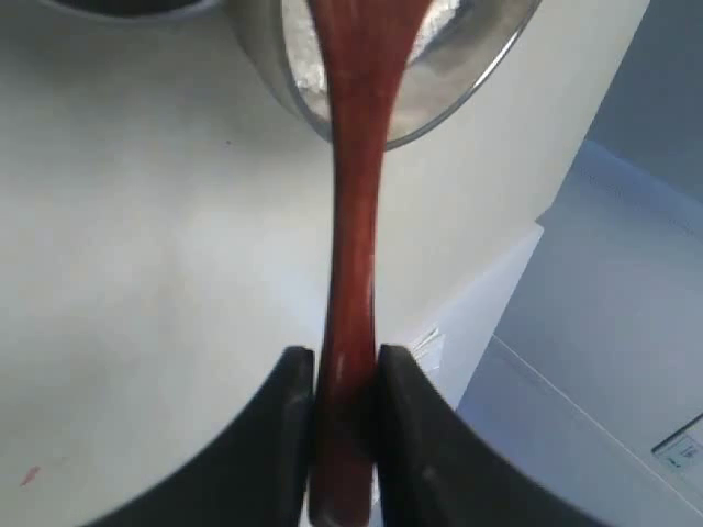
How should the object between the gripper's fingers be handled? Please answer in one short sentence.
It should be held firmly by its narrow handle so that it does not slip or rotate.
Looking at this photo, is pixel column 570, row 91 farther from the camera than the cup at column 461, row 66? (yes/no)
Yes
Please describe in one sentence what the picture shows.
Black gripper fingers hold a glossy reddish-brown utensil by its slender handle above a pale surface, with a round metallic container beneath its upper end and part of another dark round container nearby.
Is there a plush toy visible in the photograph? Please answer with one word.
No
